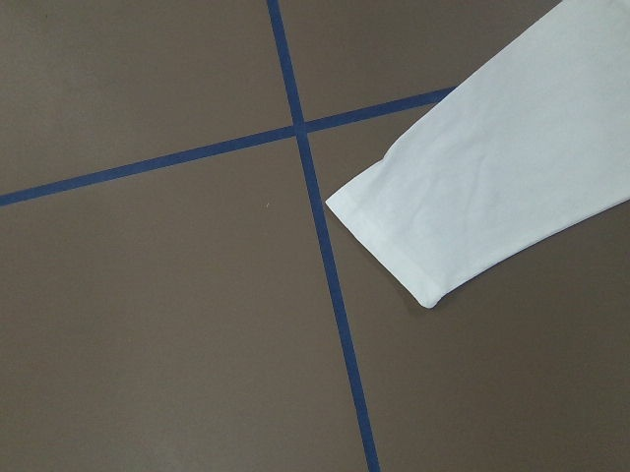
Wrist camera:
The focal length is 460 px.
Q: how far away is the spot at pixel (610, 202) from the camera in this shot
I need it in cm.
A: Maybe 38.0cm.
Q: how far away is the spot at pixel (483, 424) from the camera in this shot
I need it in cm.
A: Maybe 38.9cm.
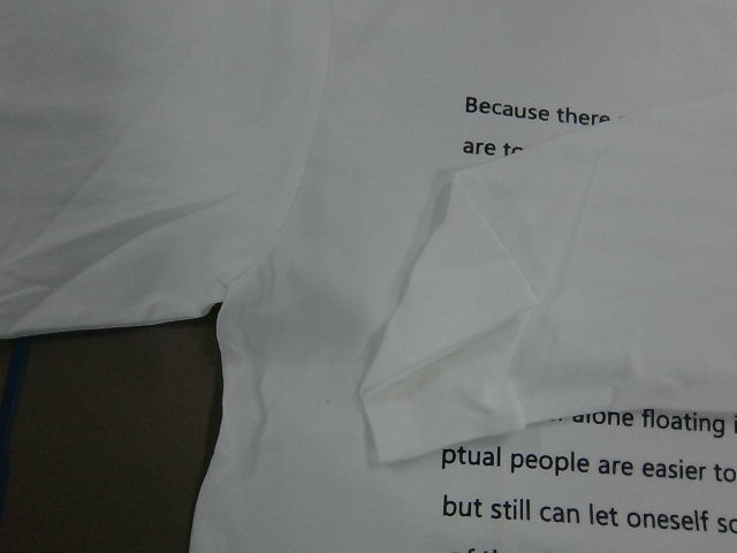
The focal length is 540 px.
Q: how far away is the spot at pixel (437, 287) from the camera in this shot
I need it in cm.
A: Maybe 25.6cm.
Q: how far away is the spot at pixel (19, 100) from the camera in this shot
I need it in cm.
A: Maybe 26.6cm.
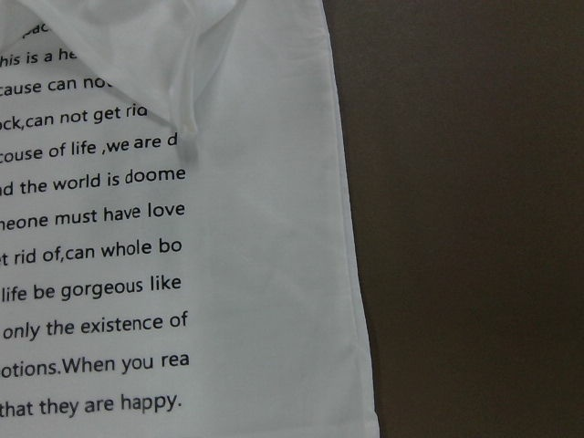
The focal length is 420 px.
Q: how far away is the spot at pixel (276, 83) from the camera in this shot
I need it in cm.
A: Maybe 27.4cm.
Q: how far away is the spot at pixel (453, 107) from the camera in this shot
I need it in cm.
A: Maybe 26.4cm.
